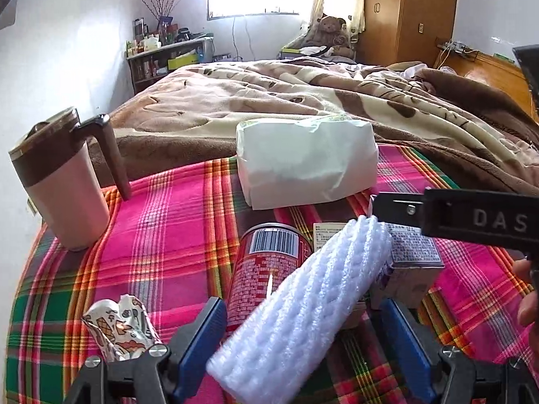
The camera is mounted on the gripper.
(1) I want the one farther from the camera, the white foam sleeve at pixel (274, 351) or the plaid cloth at pixel (168, 245).
Solution: The plaid cloth
(2) How far does the white foam sleeve at pixel (274, 351) sit from the plaid cloth at pixel (168, 245)?
Solution: 16.6 centimeters
(3) Hey, how wide's the white foam sleeve at pixel (274, 351)?
Solution: 2.9 centimeters
